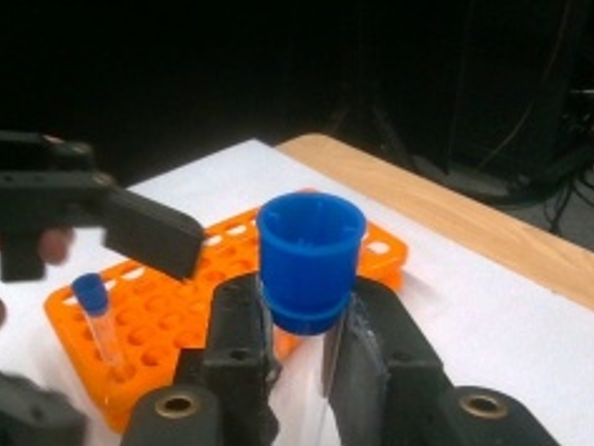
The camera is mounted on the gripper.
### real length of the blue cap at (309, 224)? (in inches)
0.8 inches.

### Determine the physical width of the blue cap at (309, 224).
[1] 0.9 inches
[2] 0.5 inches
[2] 0.5 inches

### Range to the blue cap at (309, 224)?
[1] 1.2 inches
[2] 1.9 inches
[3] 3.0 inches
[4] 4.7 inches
[3] 3.0 inches

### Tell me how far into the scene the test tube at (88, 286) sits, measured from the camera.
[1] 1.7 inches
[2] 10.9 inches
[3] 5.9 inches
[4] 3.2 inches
[2] 10.9 inches

